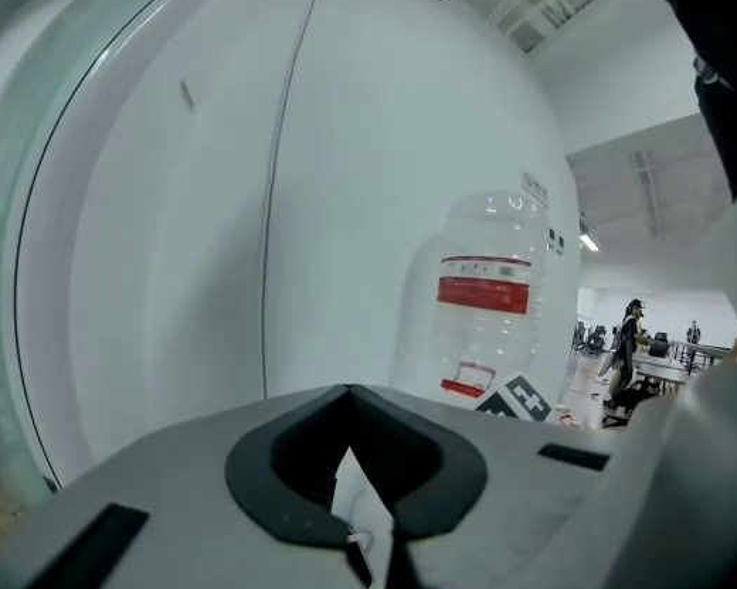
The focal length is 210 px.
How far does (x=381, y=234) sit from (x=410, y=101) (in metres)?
0.47

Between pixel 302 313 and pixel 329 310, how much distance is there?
2.40 inches

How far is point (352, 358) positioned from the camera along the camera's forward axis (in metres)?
0.50

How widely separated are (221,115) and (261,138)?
4.90 inches

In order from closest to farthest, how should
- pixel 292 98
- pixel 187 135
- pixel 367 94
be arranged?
1. pixel 187 135
2. pixel 292 98
3. pixel 367 94

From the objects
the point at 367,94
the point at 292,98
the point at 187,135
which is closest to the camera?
the point at 187,135

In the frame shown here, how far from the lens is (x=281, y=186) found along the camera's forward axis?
414 millimetres

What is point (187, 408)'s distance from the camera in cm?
36.4

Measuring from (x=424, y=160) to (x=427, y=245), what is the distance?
0.838 feet

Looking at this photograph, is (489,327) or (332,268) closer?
(489,327)

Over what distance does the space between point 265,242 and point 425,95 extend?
715 millimetres

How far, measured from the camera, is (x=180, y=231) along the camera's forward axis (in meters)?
0.34

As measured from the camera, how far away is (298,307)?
0.45m

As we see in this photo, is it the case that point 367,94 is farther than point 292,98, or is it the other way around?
point 367,94

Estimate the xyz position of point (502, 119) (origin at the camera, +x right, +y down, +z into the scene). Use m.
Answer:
(0.619, -0.769, 0.710)

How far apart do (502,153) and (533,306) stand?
70.9 centimetres

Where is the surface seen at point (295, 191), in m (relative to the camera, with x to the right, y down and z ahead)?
(-0.160, -0.229, 0.427)

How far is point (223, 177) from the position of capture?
36.3cm

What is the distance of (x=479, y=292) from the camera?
0.38 meters

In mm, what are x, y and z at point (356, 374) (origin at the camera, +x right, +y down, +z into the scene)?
(-28, 198, 511)

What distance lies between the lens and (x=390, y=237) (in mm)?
523

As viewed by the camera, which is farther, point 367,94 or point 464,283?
point 367,94

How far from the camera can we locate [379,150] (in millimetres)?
498
